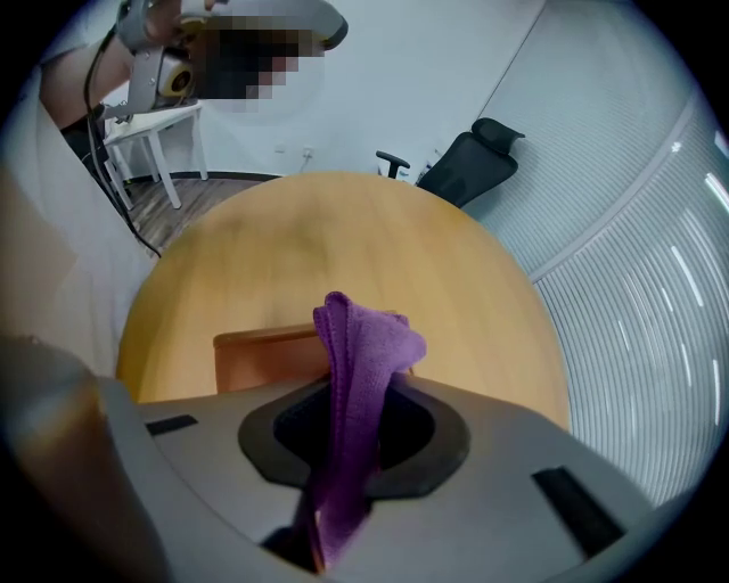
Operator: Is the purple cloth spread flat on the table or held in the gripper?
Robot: The purple cloth is bunched up and held in the gripper.
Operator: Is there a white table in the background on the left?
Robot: Yes, there is.
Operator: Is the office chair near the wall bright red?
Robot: No, the office chair is black.
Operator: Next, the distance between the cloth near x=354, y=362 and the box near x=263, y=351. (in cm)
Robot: 6.8 centimetres
